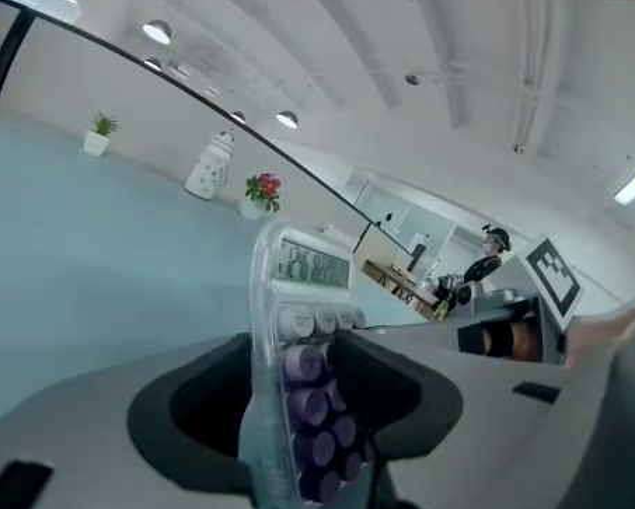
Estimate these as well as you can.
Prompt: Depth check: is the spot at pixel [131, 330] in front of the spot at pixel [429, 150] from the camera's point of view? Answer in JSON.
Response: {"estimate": true}

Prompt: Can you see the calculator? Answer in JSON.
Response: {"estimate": true}

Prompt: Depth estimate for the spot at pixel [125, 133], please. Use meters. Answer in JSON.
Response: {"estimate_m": 0.35}

